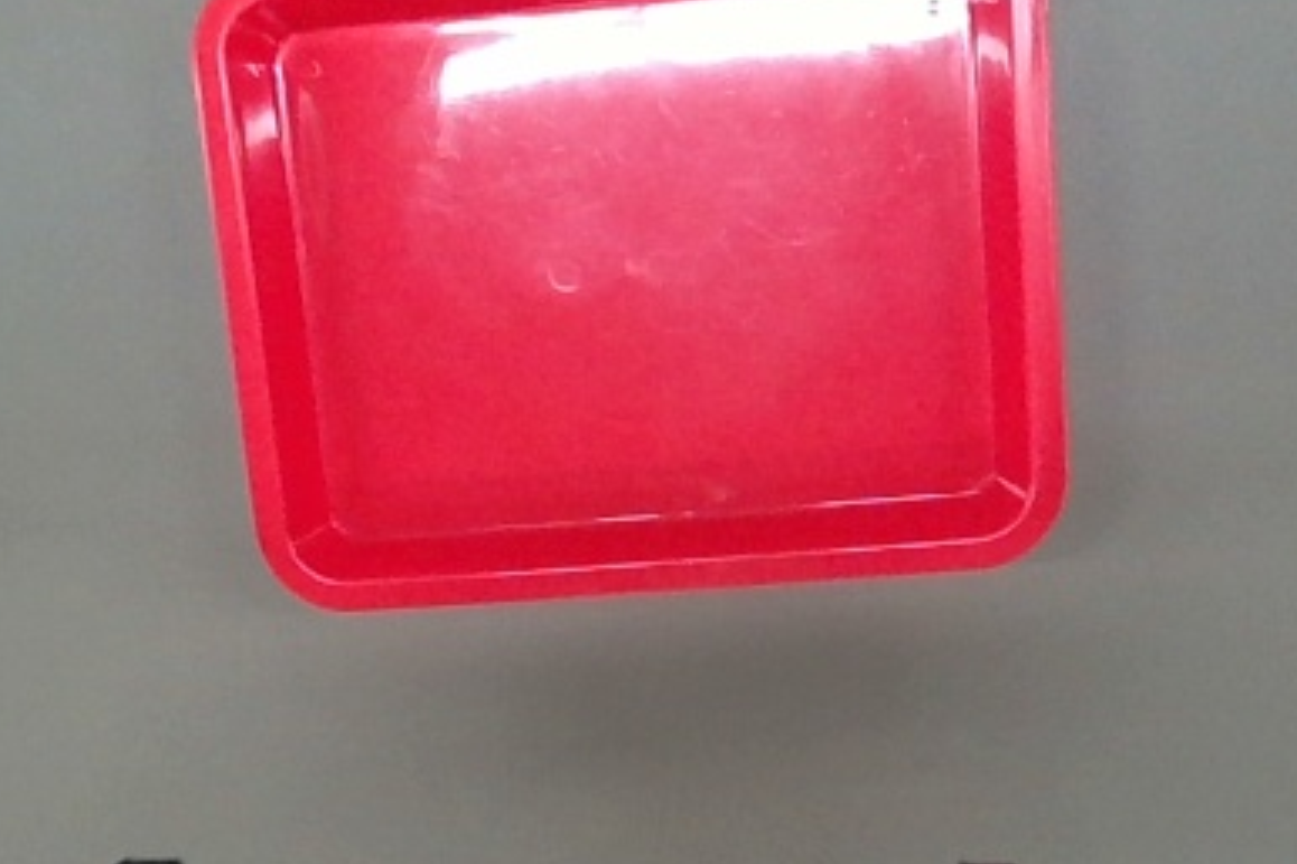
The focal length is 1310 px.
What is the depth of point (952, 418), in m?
0.552
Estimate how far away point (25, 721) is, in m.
0.609
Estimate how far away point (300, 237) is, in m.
0.554
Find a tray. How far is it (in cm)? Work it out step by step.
Pixel: (640, 233)
Edges: (226, 289), (1053, 222)
Apparent span = √((1053 − 226)² + (289 − 222)²) = 830 px
Real span ≈ 33.2 cm
Distance from the camera = focal length × real span ÷ apparent span = 1310 × 33.2 ÷ 830 = 52.4 cm
